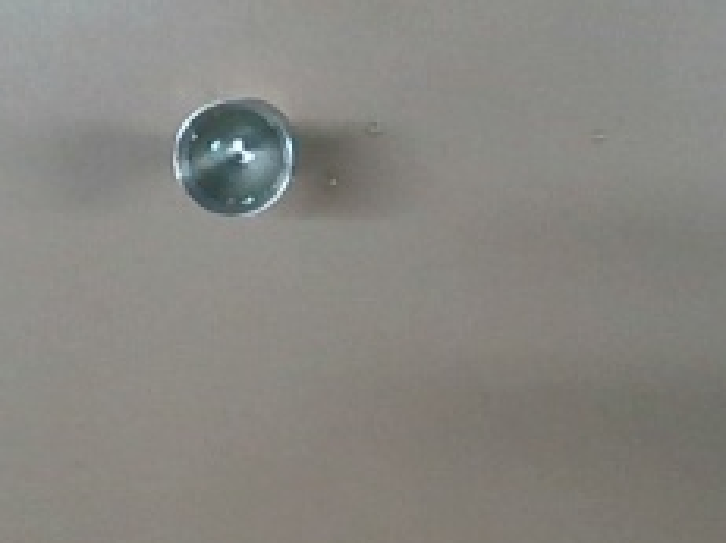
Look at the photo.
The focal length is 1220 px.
How much is the width of the metal jigger?
a: 5.2 cm b: 7.3 cm c: 14.3 cm d: 10.2 cm
a: 5.2 cm

I'd like the distance from the camera to the metal jigger.
a: 51.2 cm b: 27.8 cm
a: 51.2 cm

